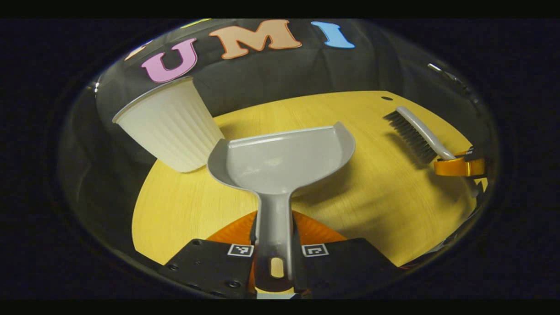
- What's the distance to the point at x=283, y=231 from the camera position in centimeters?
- 10.1 centimetres
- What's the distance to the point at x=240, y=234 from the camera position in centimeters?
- 8.8 centimetres
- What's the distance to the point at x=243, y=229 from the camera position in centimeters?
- 9.6 centimetres
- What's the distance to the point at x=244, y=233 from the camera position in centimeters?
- 8.9 centimetres
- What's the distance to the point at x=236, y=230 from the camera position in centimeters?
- 9.3 centimetres
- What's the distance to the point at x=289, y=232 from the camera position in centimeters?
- 8.9 centimetres
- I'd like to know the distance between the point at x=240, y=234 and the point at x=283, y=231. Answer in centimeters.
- 3.4 centimetres
